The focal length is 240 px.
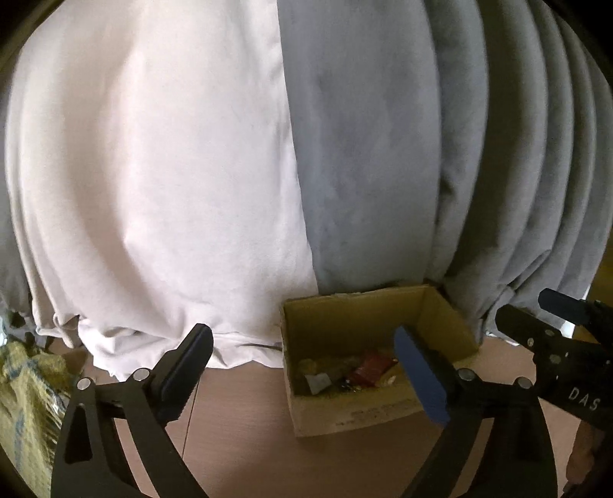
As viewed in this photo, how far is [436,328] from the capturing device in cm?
30.9

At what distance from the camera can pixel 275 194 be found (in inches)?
8.91

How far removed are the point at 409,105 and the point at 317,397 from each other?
28.9 centimetres

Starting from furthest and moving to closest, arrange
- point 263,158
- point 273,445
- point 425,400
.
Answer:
point 273,445 > point 263,158 > point 425,400

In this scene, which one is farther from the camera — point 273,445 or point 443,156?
point 273,445

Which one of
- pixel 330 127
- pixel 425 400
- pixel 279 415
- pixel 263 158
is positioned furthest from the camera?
pixel 279 415

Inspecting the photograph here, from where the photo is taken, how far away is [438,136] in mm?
181

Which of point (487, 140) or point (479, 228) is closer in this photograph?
point (487, 140)

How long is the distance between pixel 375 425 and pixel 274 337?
0.712 feet

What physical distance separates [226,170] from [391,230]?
19.1 cm

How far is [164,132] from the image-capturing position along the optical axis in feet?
0.506

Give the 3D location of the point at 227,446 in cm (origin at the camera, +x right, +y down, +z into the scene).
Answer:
(-11.0, 27.0, 24.8)

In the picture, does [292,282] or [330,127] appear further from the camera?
[292,282]

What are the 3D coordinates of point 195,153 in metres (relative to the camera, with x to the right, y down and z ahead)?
(-0.091, -0.089, 0.168)

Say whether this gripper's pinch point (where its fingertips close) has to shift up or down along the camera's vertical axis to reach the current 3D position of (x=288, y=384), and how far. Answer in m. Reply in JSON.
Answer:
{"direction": "down", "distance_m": 0.085}

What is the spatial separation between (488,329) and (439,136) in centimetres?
44.7

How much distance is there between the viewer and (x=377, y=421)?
26.5 cm

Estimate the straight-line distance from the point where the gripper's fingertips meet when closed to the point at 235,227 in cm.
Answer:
12.7

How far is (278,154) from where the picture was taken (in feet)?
0.719

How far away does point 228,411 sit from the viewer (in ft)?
0.994

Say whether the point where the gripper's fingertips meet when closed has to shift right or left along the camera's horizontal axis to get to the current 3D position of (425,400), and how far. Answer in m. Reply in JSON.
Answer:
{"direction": "right", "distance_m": 0.048}

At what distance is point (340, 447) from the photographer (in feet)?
0.819

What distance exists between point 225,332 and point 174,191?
30.0cm

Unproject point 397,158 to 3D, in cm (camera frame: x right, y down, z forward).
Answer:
(9.5, -10.2, 20.9)

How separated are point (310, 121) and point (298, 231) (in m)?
0.127

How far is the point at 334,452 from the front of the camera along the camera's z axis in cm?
24.3

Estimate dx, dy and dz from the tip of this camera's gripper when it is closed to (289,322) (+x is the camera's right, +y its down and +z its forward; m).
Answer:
(-0.020, 0.054, 0.194)
